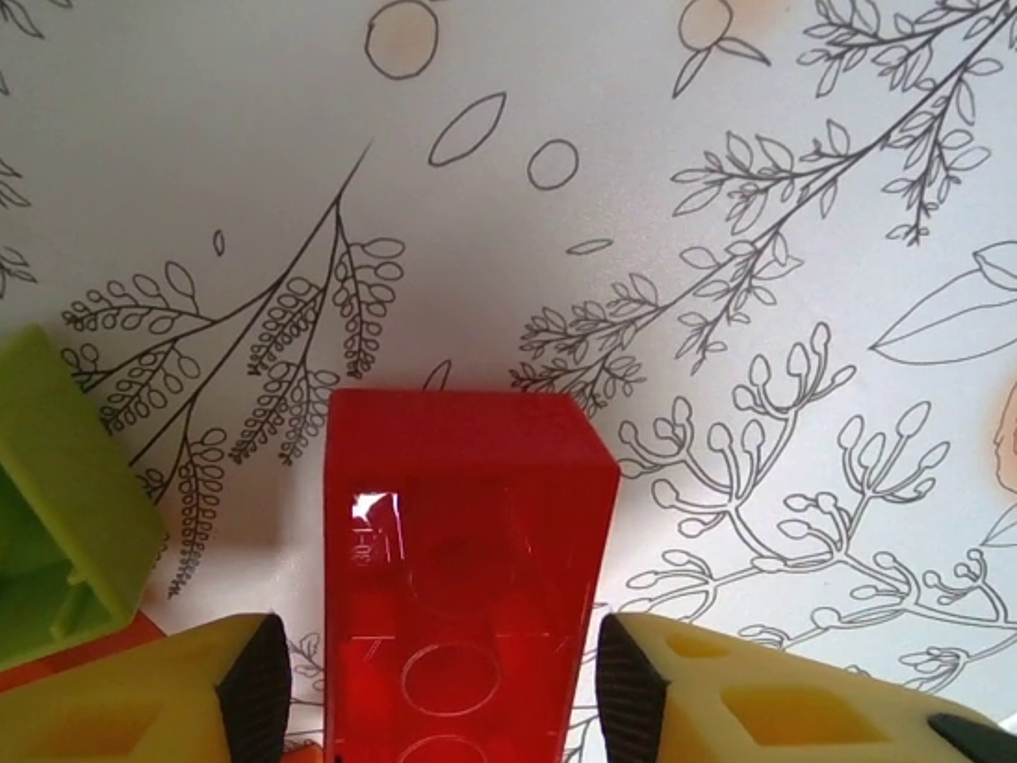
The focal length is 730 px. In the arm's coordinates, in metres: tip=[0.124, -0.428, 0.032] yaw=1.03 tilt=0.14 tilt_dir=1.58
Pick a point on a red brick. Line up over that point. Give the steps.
Red brick: pixel (457, 567)
Going straight down, the gripper lands at: (443, 646)
Offset right in the image ≈ 0.000 m
Offset up in the image ≈ 0.019 m
Image right, in the arm's axes = (cos(yaw), sin(yaw)) = (cos(1.03), sin(1.03)) = (0.515, 0.857)
Image up, in the arm's axes = (-sin(yaw), cos(yaw)) = (-0.857, 0.515)
Move = offset right * image right + offset up * image up = 0.000 * (0.515, 0.857) + 0.019 * (-0.857, 0.515) = (-0.016, 0.010) m
Target = tip + move = (0.124, -0.428) + (-0.016, 0.010) = (0.108, -0.418) m
Distance to move = sqrt((-0.016)^2 + 0.010^2) = 0.019 m
Lined up before the move (within 0.02 m)? 0.019 < 0.02, so yes
